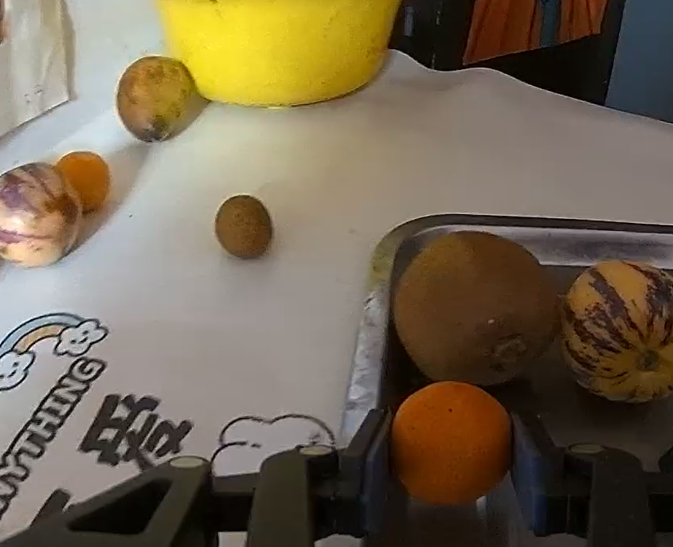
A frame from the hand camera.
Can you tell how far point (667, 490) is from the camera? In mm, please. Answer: 84 mm
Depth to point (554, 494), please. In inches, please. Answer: 3.9 in
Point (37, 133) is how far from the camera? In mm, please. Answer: 357 mm
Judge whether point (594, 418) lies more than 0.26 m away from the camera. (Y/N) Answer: N
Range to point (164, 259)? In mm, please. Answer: 270 mm
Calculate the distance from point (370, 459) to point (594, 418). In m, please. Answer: 0.106 m
